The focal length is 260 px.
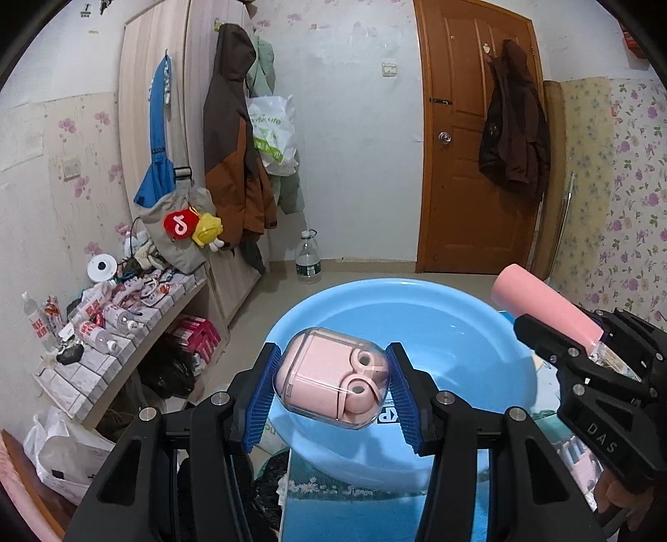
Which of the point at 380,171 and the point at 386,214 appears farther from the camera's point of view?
the point at 386,214

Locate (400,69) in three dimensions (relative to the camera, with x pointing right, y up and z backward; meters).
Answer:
(0.386, 1.208, -1.040)

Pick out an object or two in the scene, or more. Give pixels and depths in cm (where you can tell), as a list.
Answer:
- clear shell (329, 382)
- cluttered tiled shelf (104, 309)
- light blue basin (455, 342): 28.4 cm
- pink cylinder (542, 304): 11.9 cm

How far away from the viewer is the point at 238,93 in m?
0.732

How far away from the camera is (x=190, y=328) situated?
897mm

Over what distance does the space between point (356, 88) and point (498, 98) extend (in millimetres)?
835

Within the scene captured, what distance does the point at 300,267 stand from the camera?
5.168 feet

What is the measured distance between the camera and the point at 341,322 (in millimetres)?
308

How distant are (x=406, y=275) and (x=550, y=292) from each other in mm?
1554

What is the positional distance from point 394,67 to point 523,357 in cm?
155.7

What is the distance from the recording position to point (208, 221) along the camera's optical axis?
783mm

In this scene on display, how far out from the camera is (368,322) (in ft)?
1.054

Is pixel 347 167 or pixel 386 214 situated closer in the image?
pixel 347 167

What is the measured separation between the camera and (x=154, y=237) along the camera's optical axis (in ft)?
2.458

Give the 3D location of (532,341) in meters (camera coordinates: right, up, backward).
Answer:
(0.123, -0.036, -0.120)

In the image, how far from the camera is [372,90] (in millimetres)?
1135

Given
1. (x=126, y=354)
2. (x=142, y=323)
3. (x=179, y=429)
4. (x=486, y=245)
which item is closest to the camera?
(x=179, y=429)

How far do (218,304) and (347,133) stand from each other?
3.748ft
